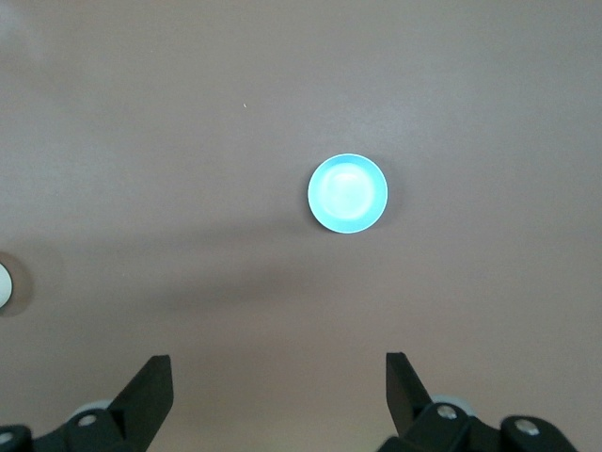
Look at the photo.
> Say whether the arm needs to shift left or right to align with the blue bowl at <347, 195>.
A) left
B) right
B) right
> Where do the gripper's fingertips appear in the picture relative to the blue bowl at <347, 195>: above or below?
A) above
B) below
B) below
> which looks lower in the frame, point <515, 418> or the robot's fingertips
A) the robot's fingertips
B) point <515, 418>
B) point <515, 418>
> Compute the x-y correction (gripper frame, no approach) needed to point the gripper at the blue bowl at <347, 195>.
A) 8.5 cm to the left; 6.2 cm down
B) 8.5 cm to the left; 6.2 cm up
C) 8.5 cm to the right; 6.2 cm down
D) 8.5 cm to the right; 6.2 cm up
D) 8.5 cm to the right; 6.2 cm up
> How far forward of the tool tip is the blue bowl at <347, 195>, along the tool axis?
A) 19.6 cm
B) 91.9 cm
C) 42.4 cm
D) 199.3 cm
C) 42.4 cm
